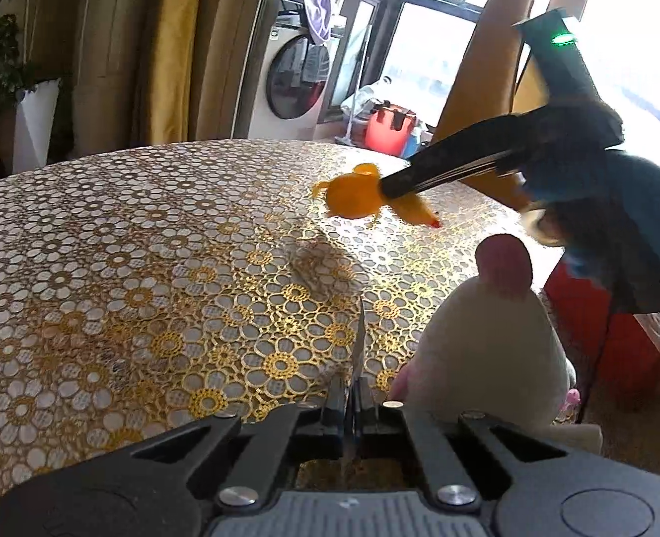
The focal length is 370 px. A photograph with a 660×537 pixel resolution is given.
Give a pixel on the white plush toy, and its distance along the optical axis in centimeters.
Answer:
[490,344], 14.4 centimeters

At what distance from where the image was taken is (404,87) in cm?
249.1

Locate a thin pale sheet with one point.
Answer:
[358, 334]

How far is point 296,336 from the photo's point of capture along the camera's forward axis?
0.740 feet

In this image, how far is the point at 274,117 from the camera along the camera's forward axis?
1732mm

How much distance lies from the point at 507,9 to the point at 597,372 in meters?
0.77

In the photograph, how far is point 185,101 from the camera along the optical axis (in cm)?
130.8

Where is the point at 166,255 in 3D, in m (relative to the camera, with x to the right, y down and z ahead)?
(-0.121, -0.011, 0.256)

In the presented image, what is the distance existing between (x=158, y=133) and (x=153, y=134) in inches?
0.89

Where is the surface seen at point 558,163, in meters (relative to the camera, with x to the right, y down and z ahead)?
(0.112, -0.055, 0.154)

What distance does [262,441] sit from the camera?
0.252 ft

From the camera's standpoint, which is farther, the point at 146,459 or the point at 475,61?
the point at 475,61

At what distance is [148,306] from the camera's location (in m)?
0.21

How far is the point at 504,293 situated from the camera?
0.487 ft

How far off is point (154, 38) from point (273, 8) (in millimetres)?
538

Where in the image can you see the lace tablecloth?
[104, 290]

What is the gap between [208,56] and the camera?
1227 millimetres

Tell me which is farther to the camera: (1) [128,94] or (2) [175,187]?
(1) [128,94]

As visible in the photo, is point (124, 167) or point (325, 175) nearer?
point (124, 167)

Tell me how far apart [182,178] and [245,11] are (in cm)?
122.4
